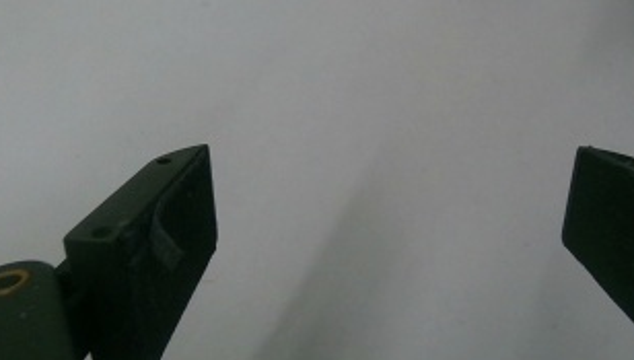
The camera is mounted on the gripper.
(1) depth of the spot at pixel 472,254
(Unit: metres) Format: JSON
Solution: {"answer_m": 0.164}
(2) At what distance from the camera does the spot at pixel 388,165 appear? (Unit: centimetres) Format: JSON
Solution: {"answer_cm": 18.2}
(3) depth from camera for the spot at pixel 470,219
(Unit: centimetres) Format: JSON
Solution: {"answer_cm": 17.1}
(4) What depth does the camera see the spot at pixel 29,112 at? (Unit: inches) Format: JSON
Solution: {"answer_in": 7.6}
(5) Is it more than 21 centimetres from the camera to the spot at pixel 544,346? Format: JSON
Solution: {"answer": false}
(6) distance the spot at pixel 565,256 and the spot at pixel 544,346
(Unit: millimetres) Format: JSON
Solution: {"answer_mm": 35}
